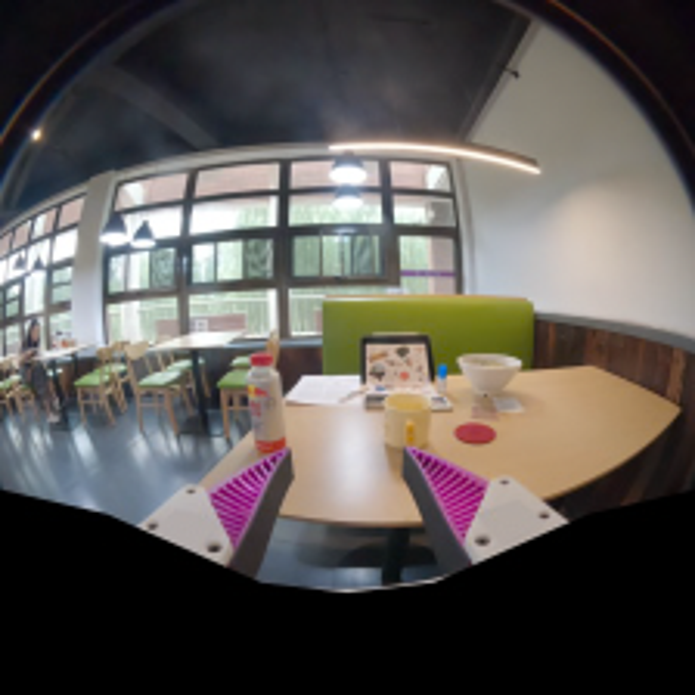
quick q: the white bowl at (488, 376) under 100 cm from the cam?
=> yes
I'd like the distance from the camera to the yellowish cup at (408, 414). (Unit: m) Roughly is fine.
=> 0.45
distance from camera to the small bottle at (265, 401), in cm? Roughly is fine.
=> 44
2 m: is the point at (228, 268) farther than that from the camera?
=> yes
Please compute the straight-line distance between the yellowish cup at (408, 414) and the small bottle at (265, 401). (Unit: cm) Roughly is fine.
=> 25
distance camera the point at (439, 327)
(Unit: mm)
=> 1473
